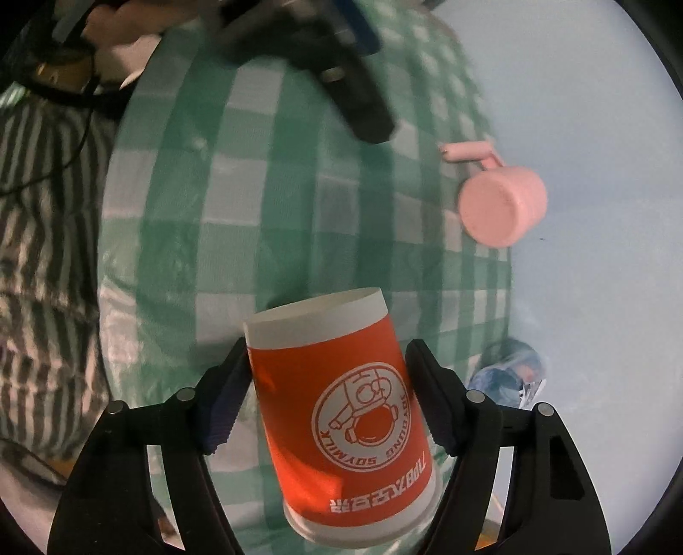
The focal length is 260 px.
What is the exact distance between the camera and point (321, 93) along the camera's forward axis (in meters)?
0.141

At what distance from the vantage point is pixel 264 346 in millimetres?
89

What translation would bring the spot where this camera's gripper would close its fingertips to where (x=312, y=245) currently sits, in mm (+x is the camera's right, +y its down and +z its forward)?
(-11, -54, 11)

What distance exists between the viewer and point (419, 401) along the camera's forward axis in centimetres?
9.1

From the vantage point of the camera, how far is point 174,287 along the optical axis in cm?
10.5

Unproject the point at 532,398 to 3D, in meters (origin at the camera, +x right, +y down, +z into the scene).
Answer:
(0.209, 0.126, 0.192)

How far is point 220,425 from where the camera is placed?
7.0cm

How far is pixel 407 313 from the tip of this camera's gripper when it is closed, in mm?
72

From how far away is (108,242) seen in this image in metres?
0.088

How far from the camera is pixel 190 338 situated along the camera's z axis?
0.109 m

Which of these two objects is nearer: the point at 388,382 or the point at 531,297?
the point at 388,382

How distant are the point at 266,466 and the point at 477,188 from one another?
0.830 feet

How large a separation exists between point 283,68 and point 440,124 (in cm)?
15.7

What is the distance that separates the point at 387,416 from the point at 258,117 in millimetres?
155

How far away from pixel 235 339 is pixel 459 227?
201 mm

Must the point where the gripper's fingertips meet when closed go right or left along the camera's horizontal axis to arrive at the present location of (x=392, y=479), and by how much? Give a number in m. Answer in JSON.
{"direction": "right", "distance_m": 0.022}

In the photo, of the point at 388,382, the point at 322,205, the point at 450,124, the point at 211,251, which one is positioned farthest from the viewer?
the point at 450,124

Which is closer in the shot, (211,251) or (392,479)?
(392,479)

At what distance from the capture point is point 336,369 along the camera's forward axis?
0.082 m

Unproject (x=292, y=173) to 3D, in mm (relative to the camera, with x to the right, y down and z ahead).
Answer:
(-21, -56, 133)

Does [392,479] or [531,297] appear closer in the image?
[392,479]

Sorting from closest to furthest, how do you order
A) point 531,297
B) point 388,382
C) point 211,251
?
point 388,382 → point 211,251 → point 531,297

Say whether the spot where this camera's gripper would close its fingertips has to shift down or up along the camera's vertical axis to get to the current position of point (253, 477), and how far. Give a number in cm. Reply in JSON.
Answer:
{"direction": "down", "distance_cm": 8.6}

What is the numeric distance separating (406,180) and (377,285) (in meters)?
0.081

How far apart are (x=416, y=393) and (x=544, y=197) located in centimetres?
22.5

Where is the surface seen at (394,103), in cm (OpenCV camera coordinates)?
(5.1, -14.1, 17.3)

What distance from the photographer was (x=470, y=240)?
222mm
